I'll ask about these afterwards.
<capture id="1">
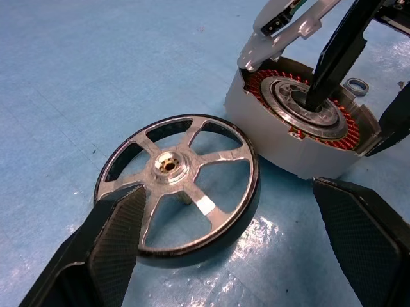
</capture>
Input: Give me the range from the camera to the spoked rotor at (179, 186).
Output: I'd estimate 11.6 centimetres.
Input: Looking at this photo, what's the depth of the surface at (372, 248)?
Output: It's 6.7 centimetres away.
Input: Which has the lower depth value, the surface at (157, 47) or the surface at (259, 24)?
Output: The surface at (259, 24) sits closer.
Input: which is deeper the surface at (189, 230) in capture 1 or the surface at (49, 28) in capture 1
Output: The surface at (49, 28) in capture 1 sits farther back.
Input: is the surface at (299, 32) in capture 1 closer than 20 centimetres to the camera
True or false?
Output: true
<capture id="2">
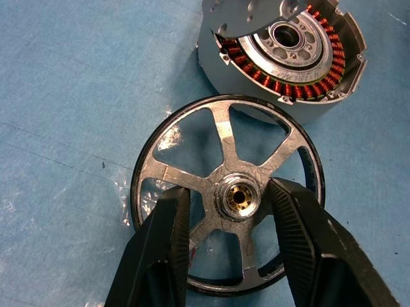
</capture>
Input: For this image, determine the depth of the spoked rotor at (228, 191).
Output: 10.1 centimetres, roughly.
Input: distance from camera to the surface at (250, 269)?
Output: Roughly 10.2 centimetres.
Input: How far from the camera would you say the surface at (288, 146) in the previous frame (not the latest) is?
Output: The surface at (288, 146) in the previous frame (not the latest) sits about 13.0 centimetres away.
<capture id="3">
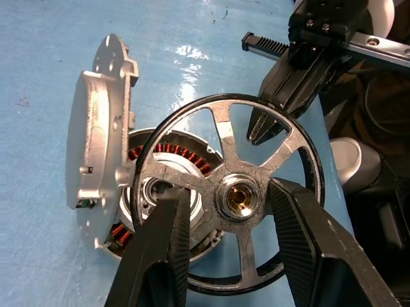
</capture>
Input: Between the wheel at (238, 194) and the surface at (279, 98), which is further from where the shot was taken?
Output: The surface at (279, 98) is further away.
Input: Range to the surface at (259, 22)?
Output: Roughly 34.4 centimetres.
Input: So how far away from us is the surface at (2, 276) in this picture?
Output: Roughly 15.4 centimetres.
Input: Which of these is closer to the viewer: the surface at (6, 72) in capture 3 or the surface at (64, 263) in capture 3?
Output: It's the surface at (64, 263) in capture 3.
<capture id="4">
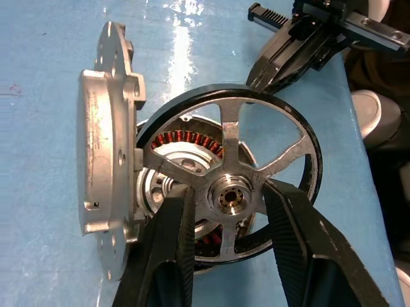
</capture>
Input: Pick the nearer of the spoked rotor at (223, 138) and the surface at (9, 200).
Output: Closer: the spoked rotor at (223, 138)
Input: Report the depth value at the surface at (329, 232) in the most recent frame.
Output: I'd estimate 6.6 centimetres.
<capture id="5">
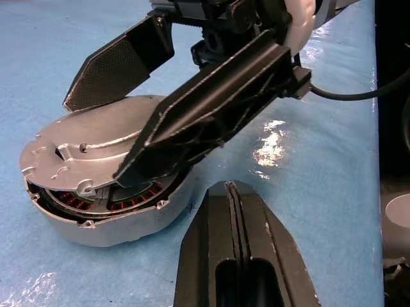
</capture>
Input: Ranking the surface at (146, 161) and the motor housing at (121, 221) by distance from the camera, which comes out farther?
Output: Farther: the motor housing at (121, 221)
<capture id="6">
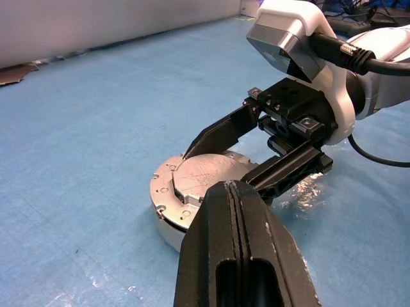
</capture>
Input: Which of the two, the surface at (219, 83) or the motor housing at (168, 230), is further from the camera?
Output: The surface at (219, 83), I'd say.
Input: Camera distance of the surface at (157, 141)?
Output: The camera is 30.0 centimetres from the surface at (157, 141).
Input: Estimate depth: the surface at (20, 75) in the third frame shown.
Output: I'd say 22.7 centimetres.
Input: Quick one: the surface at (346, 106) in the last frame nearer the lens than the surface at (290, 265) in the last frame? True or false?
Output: false
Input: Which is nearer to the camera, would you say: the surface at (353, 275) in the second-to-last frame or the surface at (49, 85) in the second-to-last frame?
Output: The surface at (353, 275) in the second-to-last frame, I think.
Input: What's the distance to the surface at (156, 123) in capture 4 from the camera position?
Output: Estimated at 9.2 centimetres.
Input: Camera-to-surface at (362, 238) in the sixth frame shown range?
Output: The camera is 21.4 centimetres from the surface at (362, 238) in the sixth frame shown.
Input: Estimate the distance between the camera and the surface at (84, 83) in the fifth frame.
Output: Estimated at 12.7 centimetres.
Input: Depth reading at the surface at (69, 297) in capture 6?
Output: The surface at (69, 297) in capture 6 sits about 16.8 centimetres away.
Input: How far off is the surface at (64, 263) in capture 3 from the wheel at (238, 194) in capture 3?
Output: About 13.5 centimetres.
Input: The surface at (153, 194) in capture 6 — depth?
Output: It's roughly 17.9 centimetres from the lens.
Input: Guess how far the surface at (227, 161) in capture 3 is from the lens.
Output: The depth is 9.8 centimetres.
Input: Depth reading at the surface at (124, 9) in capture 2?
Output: I'd say 15.3 centimetres.
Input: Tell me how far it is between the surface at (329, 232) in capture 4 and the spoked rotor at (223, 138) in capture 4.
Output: Somewhere around 4.8 centimetres.
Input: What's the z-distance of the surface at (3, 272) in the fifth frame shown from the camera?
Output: The camera is 13.3 centimetres from the surface at (3, 272) in the fifth frame shown.
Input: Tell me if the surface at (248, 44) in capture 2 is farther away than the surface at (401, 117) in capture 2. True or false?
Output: false
